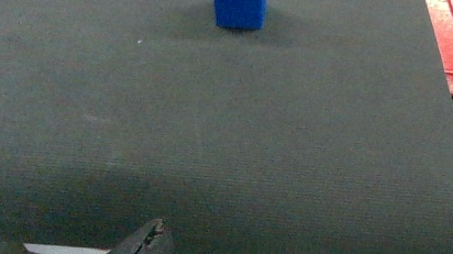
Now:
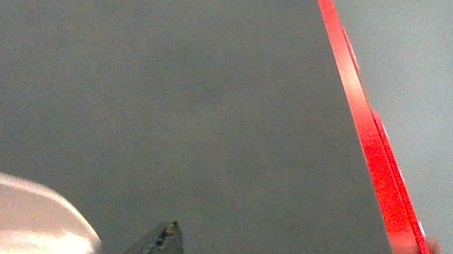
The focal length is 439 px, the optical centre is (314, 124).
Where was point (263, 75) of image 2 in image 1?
out of view
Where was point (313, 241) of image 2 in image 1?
[361, 56]
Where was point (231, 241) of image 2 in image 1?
[271, 42]
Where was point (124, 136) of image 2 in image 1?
out of view
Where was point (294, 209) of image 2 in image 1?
[342, 26]
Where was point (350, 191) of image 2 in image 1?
[405, 21]
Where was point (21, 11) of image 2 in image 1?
out of view
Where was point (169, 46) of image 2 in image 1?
out of view
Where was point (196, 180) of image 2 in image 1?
out of view
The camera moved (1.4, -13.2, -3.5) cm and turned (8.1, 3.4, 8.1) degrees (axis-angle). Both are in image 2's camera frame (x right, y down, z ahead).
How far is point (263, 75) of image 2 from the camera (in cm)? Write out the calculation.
Match in image 1: out of view, so can't triangulate
Depth by eye: about 71.0 cm
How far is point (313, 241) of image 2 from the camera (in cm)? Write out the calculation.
Match in image 1: (361, 56)
Lens distortion: small
Corrected for the turn = (361, 56) rotated by (-8.1, -3.4, -8.1) degrees = (329, 115)
Shift in y = 115 - 241 = -126 px
Pixels from centre = 115 - 124 = -9 px
Depth = (focal length * move down - pixels from centre * move ahead) / shift = (439 * (-13.2) - (-9) * (-3.5)) / (-126) = (-5794.8 - 31.5) / (-126) = -5826.3 / (-126) = 46.2 cm
